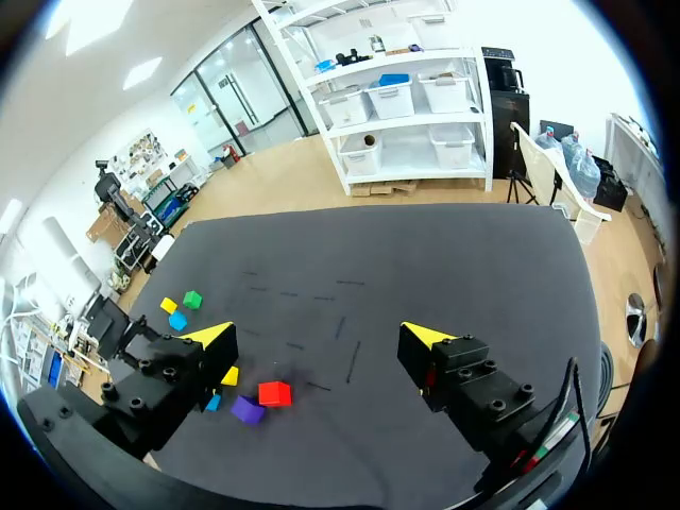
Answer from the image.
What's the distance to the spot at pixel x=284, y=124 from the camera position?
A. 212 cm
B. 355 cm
B.
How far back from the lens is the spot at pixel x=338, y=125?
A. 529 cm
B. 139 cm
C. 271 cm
B.
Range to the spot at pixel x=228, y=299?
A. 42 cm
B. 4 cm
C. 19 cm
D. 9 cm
A.
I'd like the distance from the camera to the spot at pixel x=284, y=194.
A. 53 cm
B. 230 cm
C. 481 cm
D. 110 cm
B.
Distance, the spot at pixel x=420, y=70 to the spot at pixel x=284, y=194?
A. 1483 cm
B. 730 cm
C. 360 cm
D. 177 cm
D.
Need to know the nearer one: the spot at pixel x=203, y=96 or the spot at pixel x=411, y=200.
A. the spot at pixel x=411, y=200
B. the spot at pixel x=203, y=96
A.
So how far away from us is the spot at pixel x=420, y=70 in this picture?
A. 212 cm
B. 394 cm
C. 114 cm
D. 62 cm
C.
